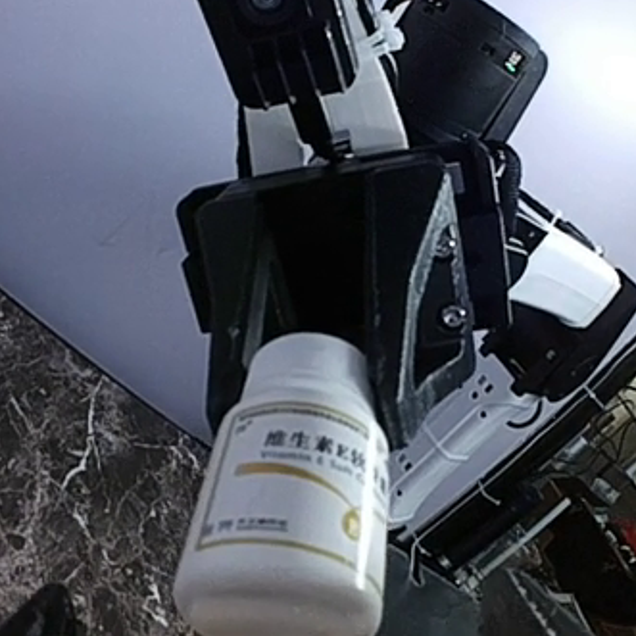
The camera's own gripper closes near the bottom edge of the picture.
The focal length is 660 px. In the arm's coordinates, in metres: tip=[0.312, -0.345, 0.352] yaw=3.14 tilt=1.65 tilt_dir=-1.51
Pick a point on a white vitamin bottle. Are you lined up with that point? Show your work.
White vitamin bottle: at (281, 569)
Going straight down, the gripper lands at: (288, 615)
Error right in the image ≈ -0.008 m
Error up in the image ≈ 0.000 m
Image right, in the arm's axes = (cos(yaw), sin(yaw)) = (cos(3.14), sin(3.14)) = (-1.000, 0.002)
Image up, in the arm's axes = (-sin(yaw), cos(yaw)) = (-0.002, -1.000)
Move = error right × image right + error up × image up = -0.008 × (-1.000, 0.002) + 0.000 × (-0.002, -1.000) = (0.008, 0.000) m
New position = tip + move = (0.312, -0.345) + (0.008, 0.000) = (0.320, -0.345) m
Distance to move = √(0.008² + 0.000²) = 0.008 m
Lined up (within 0.02 m)? 0.008 < 0.02, so yes
